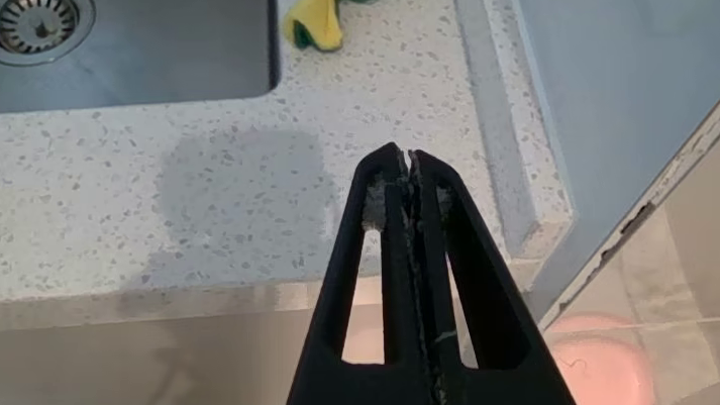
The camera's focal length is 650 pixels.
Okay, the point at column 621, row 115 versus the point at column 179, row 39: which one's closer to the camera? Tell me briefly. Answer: That would be the point at column 621, row 115.
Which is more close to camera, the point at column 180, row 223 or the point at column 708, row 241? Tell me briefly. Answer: The point at column 708, row 241 is closest.
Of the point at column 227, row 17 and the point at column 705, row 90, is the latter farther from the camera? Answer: no
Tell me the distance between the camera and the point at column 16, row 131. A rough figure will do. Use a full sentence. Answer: The camera is 32 cm from the point at column 16, row 131.
